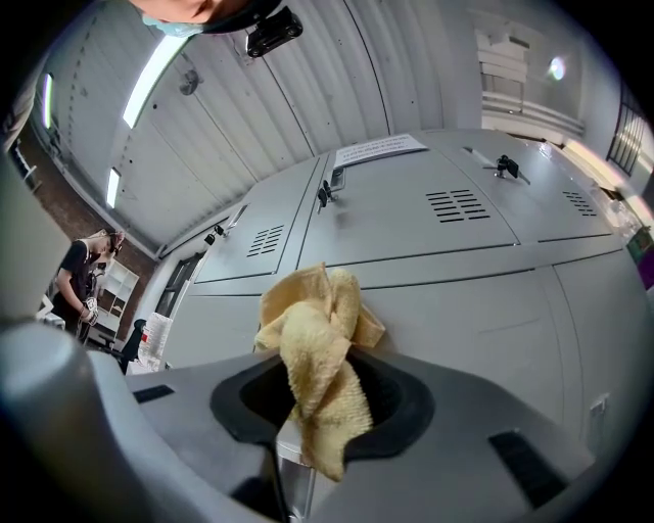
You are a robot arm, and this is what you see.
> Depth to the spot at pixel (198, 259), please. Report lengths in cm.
The camera is 237.5 cm from the spot at pixel (198, 259).
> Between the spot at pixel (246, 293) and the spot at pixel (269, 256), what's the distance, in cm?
The distance is about 6.3 cm.
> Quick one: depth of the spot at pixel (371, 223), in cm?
Its depth is about 18.4 cm.
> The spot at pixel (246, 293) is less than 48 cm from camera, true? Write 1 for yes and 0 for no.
1
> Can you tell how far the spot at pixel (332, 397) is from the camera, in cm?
About 6.9 cm from the camera.
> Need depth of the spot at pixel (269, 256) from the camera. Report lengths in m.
It's 0.224 m away.
